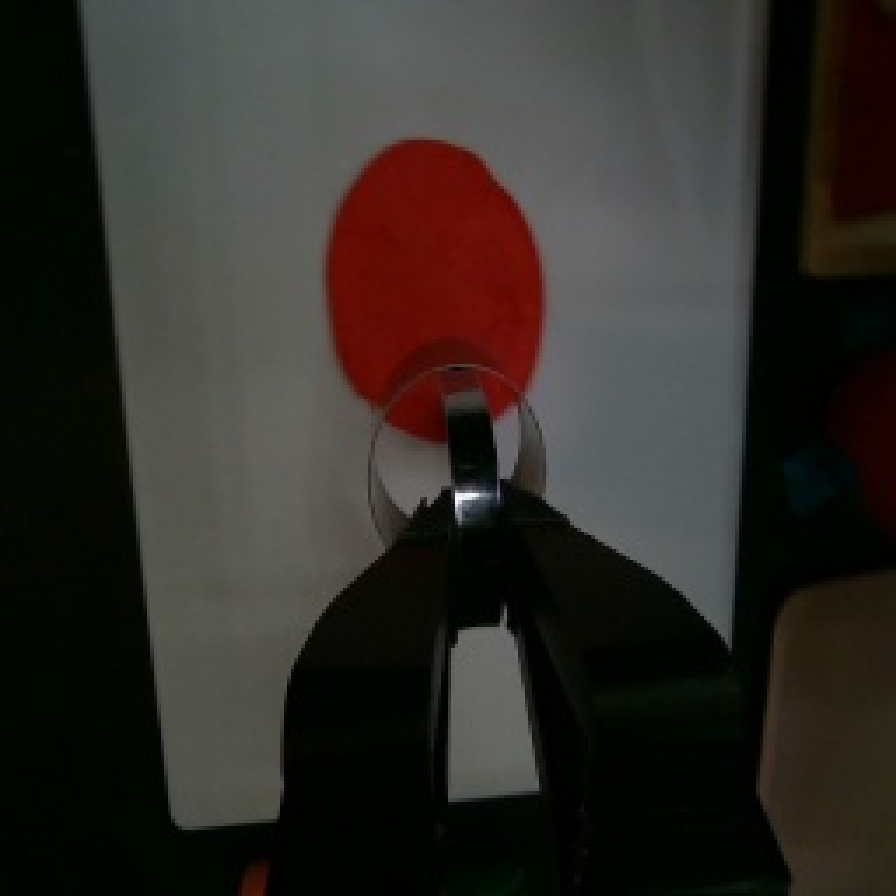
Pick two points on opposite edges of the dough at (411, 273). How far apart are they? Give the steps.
True span ≈ 9.0 cm
Opposite edges: (326, 266), (542, 284)
Span in pixels = √((542 - 326)² + (284 - 266)²) = 217 px
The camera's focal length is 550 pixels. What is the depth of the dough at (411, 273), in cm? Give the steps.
Distance = focal length · true span / span in pixels = 550 · 9.0 / 217 = 22.8 cm
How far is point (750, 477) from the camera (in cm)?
25.3
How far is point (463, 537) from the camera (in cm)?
11.9
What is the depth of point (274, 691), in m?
0.251
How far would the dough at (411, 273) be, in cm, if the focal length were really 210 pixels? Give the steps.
Distance = focal length · true span / span in pixels = 210 · 9.0 / 217 = 8.7 cm
